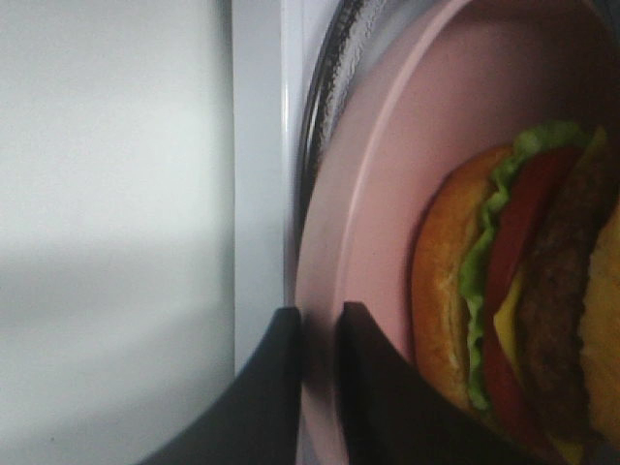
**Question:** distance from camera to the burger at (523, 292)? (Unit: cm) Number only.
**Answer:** 14.5

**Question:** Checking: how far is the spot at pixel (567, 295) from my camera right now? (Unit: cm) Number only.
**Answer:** 13.4

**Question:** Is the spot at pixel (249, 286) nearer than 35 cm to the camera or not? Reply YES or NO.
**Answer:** YES

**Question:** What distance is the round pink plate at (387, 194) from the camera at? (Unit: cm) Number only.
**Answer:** 16.3

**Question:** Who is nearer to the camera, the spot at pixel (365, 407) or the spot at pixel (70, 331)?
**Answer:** spot at pixel (365, 407)

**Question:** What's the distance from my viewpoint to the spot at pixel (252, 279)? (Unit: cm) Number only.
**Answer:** 16.1

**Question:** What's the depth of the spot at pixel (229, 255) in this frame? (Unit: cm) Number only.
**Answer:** 18.3

